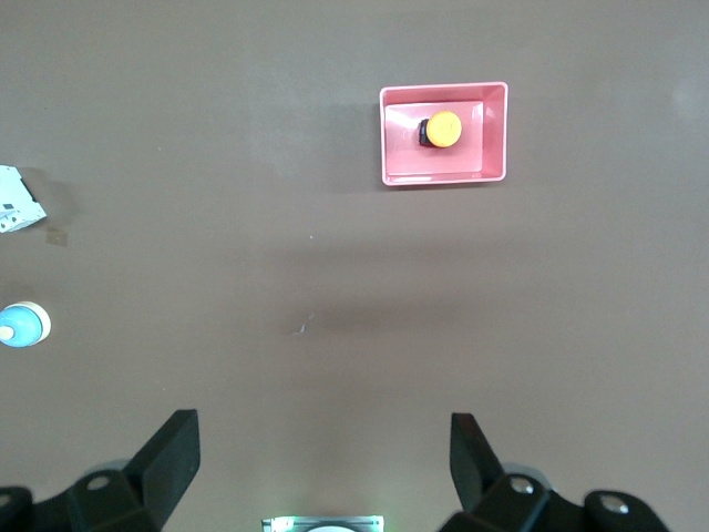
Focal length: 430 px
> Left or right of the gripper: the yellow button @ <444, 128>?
Right
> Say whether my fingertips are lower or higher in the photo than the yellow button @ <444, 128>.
Lower
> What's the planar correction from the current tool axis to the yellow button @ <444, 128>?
Right by 11.3 cm and up by 17.9 cm
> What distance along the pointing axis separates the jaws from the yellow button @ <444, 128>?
34.0 cm
